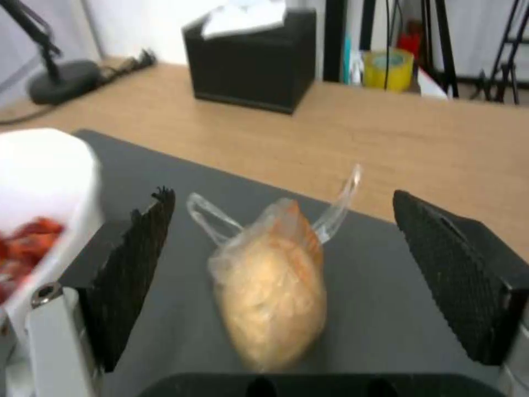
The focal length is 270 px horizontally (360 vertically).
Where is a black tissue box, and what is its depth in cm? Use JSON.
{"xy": [253, 60], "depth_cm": 43.5}
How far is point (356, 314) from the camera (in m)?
0.22
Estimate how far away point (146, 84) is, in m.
0.58
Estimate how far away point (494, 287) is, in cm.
7.3
